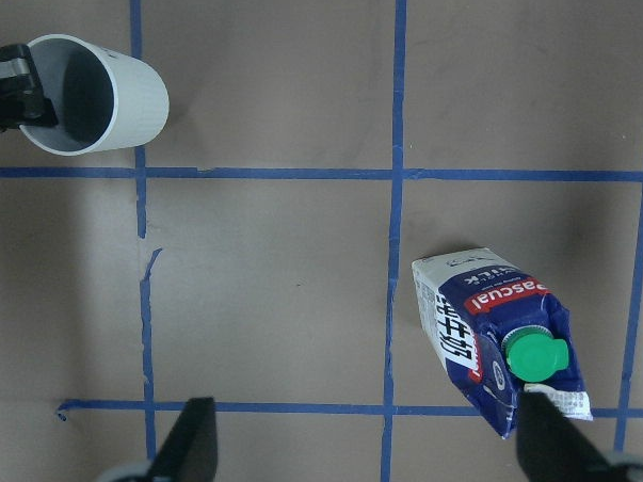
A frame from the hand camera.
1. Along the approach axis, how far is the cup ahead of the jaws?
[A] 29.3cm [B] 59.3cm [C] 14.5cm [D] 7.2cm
A
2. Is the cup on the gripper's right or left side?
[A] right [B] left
B
